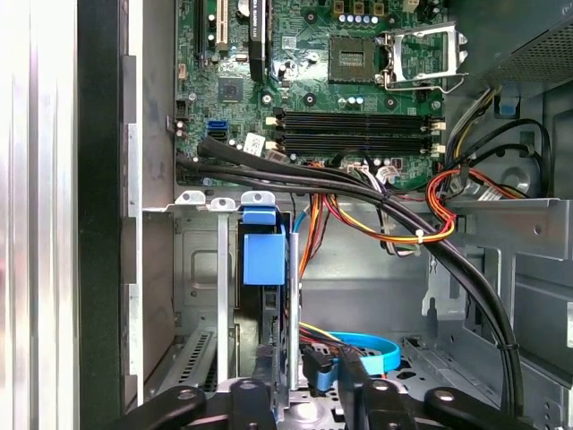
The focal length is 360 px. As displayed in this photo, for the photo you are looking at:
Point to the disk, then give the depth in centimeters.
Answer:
[267, 324], 18.9 centimeters

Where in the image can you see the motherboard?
(340,81)

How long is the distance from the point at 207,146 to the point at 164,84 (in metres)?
0.078

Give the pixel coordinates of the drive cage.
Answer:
[223,287]

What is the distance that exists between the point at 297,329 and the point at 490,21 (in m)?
0.273

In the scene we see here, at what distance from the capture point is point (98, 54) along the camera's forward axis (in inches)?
6.28

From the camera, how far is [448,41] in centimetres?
30.8

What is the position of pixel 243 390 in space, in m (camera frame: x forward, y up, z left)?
(0.105, -0.051, 0.013)

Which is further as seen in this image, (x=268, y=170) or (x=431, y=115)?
(x=431, y=115)

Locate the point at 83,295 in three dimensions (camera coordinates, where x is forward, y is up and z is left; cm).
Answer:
(16.2, -3.5, 9.3)

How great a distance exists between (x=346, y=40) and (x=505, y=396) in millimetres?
303

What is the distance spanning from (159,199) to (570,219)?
27.2 centimetres

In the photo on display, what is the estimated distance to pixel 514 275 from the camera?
0.234 m

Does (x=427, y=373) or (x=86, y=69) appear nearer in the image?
(x=86, y=69)

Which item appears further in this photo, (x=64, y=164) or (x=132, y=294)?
(x=64, y=164)

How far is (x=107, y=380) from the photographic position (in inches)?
6.43

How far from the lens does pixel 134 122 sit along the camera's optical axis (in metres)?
0.167

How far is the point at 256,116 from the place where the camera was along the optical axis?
0.321 metres

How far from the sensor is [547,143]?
0.283 m

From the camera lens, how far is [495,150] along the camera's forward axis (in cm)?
34.1

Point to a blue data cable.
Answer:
(369,345)
